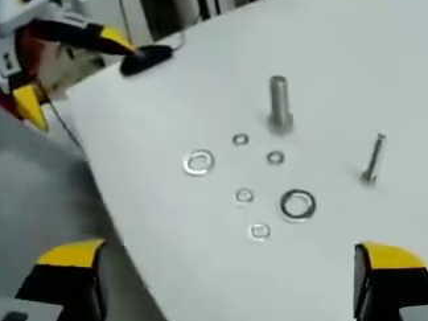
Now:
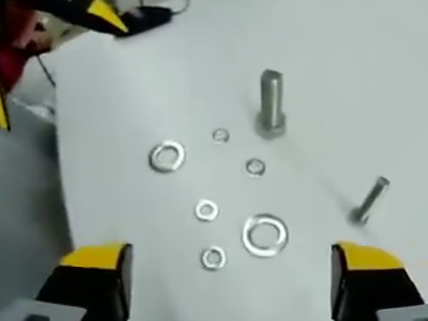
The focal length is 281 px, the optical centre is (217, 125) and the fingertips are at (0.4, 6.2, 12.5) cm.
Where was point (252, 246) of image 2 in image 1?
[288, 216]
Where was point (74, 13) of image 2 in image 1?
[88, 40]
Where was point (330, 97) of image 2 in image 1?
[325, 95]
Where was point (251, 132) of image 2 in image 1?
[266, 132]
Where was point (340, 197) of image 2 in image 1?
[350, 167]
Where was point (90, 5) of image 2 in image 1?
[102, 32]
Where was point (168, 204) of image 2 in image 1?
[208, 198]
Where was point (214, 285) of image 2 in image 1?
[263, 253]
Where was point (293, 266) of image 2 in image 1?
[323, 226]
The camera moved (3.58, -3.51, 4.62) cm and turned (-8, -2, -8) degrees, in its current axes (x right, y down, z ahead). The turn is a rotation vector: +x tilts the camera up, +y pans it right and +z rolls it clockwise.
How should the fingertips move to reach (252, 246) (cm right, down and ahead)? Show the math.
Match in image 1: (288, 216)
Lens distortion: large, but it has little effect on this depth
With the camera's turn undone = (288, 216) rotated by (8, 2, 8) degrees = (285, 184)
Parallax in y = 184 - 246 = -62 px
Pixels from centre = 184 - 125 = 59 px
Depth = (focal length * move down - pixels from centre * move ahead) / parallax = (281 * (-3.51) - 59 * 4.62) / (-62) = (-986.31 - 272.58) / (-62) = -1258.89 / (-62) = 20.3 cm
Right of the camera ~ 2.7 cm
Down from the camera ~ 9.4 cm
From the fingertips = (right, down, depth) - fingertips = (2.7, 9.4, 20.3) - (0.4, 6.2, 12.5) = (2.3, 3.2, 7.8) cm
Between the fingers? no
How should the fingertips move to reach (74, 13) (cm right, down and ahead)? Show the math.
Match in image 1: (88, 40)
Lens distortion: too large to triangulate
Depth ~ 23.4 cm
Right of the camera ~ -14.0 cm
Down from the camera ~ -10.9 cm
From the fingertips = (right, down, depth) - fingertips = (-14.0, -10.9, 23.4) - (0.4, 6.2, 12.5) = (-14.4, -17.1, 10.9) cm
Between the fingers? no
